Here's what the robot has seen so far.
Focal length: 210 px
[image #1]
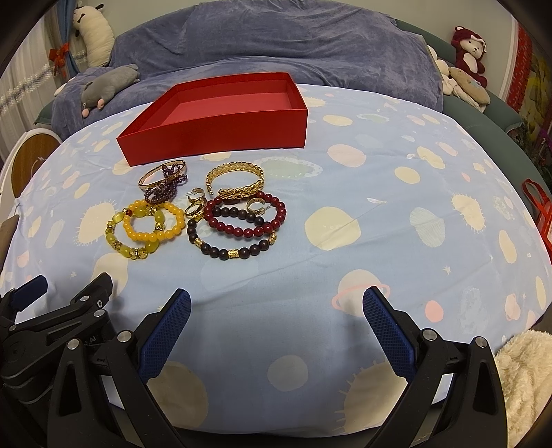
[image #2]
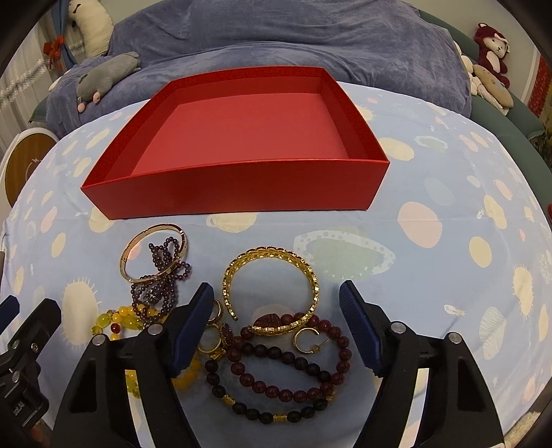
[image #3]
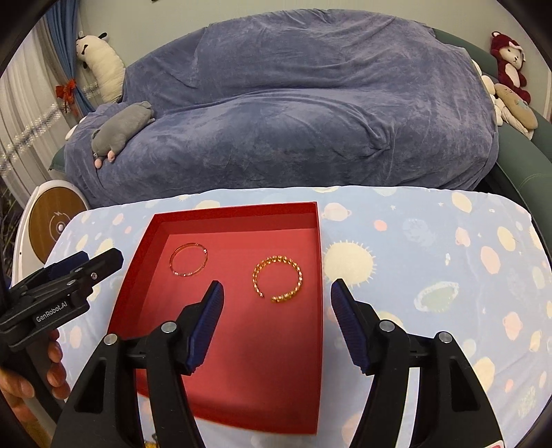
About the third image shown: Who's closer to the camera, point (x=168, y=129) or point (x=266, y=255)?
Point (x=266, y=255).
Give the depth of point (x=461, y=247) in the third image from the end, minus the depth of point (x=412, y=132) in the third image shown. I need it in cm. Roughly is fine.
-43cm.
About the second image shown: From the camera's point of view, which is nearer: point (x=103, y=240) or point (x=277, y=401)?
Point (x=277, y=401).
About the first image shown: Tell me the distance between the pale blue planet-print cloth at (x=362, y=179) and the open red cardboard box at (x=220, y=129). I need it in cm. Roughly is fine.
Approximately 16cm.
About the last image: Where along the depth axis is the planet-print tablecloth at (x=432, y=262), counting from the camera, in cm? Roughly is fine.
Approximately 22cm.
